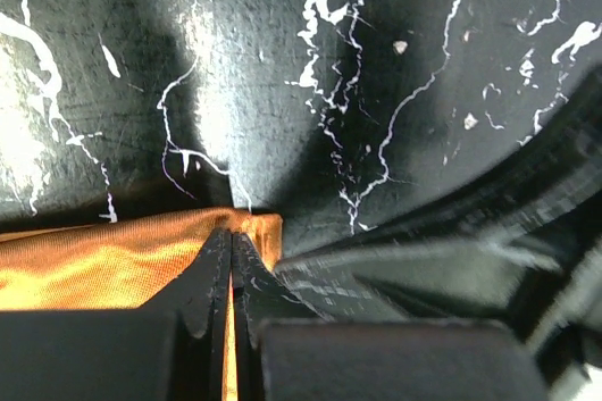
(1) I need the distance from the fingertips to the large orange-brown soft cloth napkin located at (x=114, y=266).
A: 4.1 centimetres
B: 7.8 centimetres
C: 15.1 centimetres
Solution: A: 4.1 centimetres
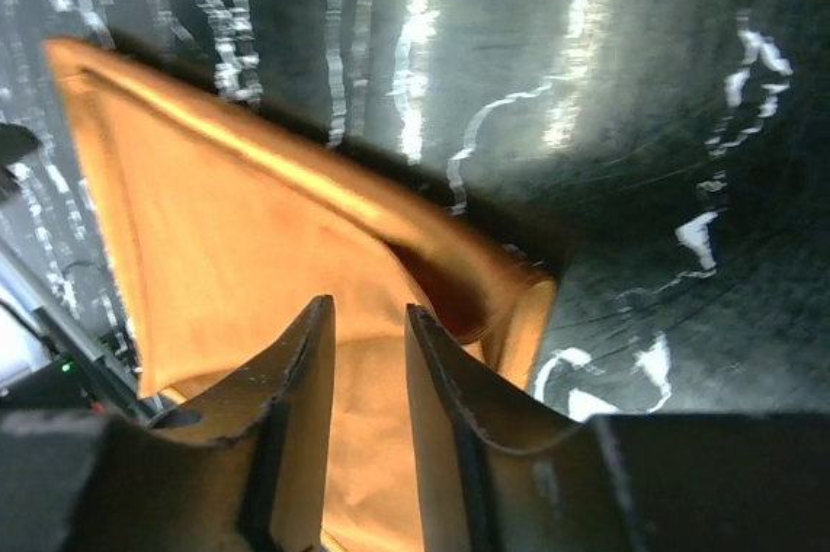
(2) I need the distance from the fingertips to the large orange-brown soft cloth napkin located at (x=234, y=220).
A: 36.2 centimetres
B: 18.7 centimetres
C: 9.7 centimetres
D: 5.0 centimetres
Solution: C: 9.7 centimetres
